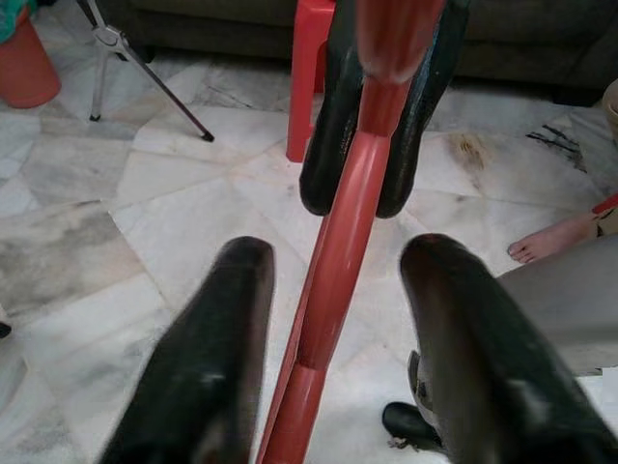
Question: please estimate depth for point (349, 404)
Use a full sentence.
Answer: Along the camera's viewing axis, point (349, 404) is 77.8 cm out.

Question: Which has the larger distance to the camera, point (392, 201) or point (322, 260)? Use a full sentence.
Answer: Of point (392, 201) and point (322, 260), the camera is farther from point (392, 201).

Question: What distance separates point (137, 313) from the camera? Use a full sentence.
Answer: The depth at point (137, 313) is 89.9 cm.

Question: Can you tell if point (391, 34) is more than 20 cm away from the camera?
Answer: no

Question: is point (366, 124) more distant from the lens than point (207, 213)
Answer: no

